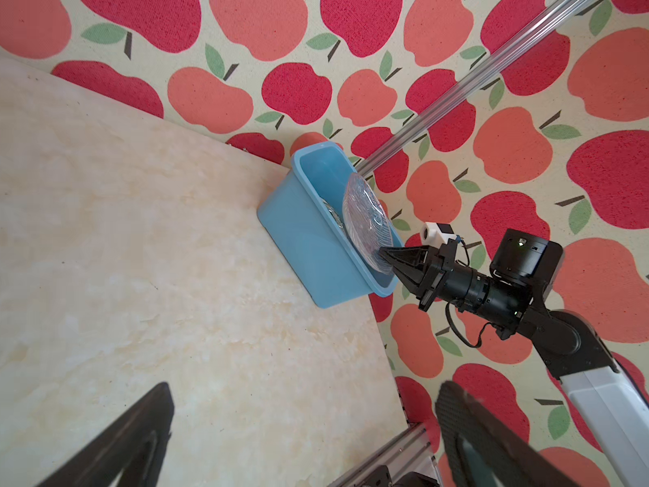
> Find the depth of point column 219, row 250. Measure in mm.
530 mm
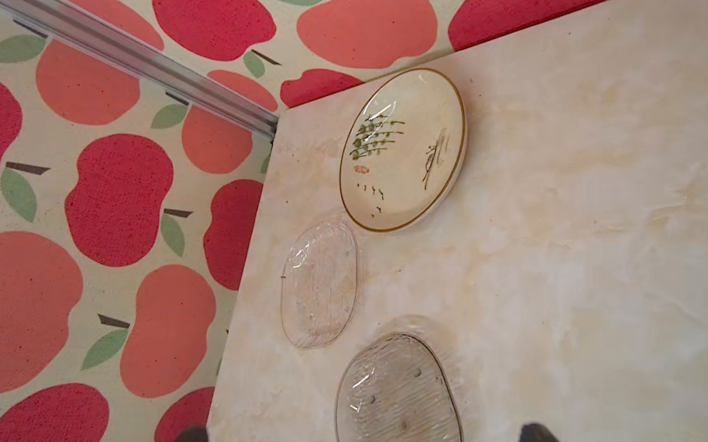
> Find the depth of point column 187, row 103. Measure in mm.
720 mm
